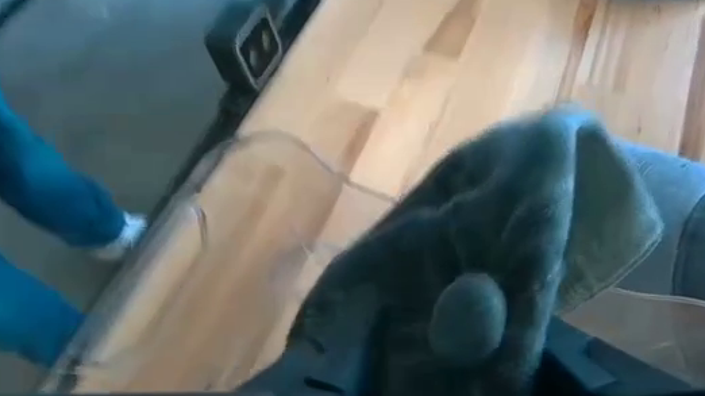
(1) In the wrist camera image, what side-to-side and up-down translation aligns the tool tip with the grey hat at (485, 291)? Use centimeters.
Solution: 0.6 centimeters right, 1.6 centimeters up
